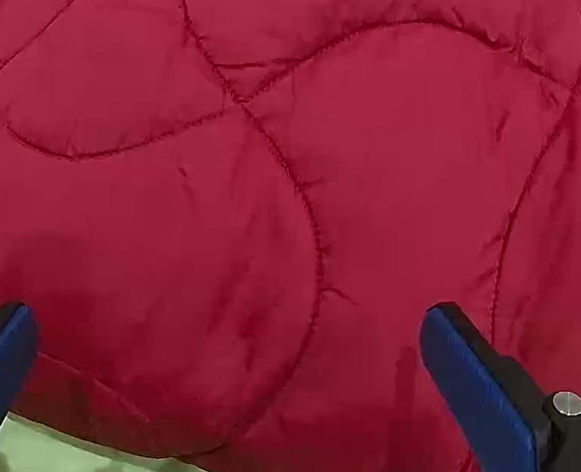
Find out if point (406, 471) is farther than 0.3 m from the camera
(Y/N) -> N
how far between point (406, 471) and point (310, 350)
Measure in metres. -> 0.06
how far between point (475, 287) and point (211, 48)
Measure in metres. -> 0.13
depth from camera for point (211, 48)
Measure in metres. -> 0.17
